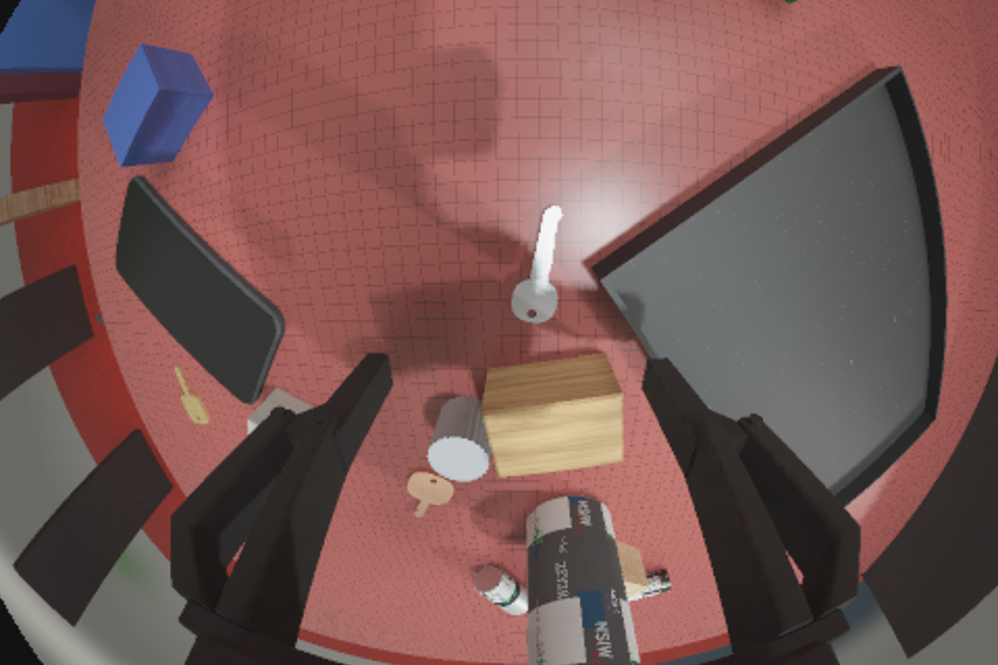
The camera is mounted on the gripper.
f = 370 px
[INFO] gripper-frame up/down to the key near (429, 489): down by 10.2 cm
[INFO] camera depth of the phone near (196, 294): 14.8 cm
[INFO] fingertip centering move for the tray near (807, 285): right by 15.0 cm and up by 2.5 cm
